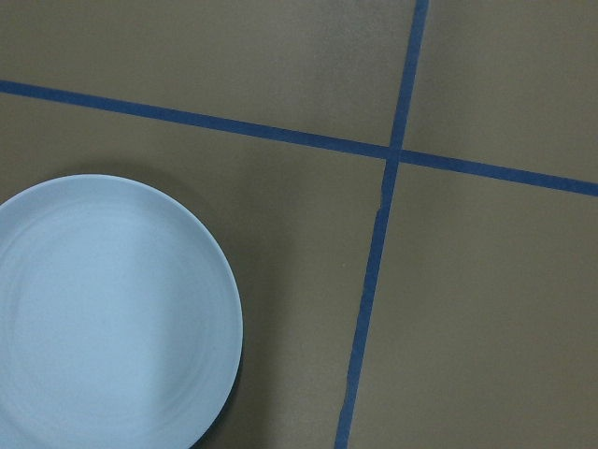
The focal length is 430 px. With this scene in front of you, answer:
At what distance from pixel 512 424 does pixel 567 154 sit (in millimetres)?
214

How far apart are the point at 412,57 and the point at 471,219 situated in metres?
0.14

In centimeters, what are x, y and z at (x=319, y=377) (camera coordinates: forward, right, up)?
(34.0, 1.5, -12.2)

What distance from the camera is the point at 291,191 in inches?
13.49

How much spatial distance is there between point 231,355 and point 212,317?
0.03 metres

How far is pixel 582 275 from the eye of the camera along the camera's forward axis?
0.34m

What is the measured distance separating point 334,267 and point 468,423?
16.0cm

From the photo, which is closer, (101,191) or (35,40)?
(101,191)

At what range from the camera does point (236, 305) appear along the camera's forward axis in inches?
12.47

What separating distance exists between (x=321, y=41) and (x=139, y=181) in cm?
18.4

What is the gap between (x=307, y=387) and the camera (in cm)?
34.1

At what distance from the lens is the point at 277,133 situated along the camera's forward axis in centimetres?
34.3

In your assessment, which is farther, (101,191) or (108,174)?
(108,174)

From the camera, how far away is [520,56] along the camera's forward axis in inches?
13.28

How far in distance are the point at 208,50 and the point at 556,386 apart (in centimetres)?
38.0

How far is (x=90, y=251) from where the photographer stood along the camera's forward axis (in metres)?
0.34

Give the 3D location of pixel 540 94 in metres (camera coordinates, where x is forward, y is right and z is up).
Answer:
(0.336, 0.188, 0.101)

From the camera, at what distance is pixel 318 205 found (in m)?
0.34

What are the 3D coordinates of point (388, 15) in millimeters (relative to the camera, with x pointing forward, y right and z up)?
(341, 70, 164)

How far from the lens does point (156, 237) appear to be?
0.34m
